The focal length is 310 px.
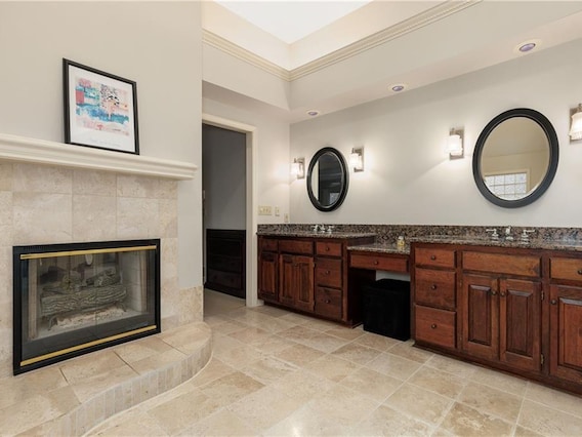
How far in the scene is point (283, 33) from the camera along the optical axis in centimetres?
384

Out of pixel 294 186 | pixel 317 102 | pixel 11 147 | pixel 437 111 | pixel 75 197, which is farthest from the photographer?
pixel 294 186

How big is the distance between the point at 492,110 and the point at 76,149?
3378 millimetres

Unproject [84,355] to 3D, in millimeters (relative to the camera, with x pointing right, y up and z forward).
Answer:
(-1449, -963, 2277)

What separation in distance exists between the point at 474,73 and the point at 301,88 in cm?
190

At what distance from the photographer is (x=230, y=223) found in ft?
15.8

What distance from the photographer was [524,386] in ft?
6.84

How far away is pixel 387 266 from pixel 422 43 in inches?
81.6

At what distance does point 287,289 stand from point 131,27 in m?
2.98

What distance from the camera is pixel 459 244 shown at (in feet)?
8.01

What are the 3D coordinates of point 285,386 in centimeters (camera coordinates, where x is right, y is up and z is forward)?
(-4, -115, 216)

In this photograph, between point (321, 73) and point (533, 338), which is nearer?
point (533, 338)

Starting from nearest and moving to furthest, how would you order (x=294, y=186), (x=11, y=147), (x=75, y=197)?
(x=11, y=147)
(x=75, y=197)
(x=294, y=186)

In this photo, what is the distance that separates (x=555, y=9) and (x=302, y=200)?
10.3 ft

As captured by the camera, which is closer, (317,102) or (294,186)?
(317,102)

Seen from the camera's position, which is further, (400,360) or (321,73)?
(321,73)

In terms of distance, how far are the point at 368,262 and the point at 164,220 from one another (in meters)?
1.96

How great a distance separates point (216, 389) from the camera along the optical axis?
2.13 meters

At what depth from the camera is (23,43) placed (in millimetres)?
2094

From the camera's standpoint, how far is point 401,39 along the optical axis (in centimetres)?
296

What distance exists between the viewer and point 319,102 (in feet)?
12.3

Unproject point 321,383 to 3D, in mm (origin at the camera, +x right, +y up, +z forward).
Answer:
(213, -1144, 2185)

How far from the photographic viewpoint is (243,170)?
4759 mm
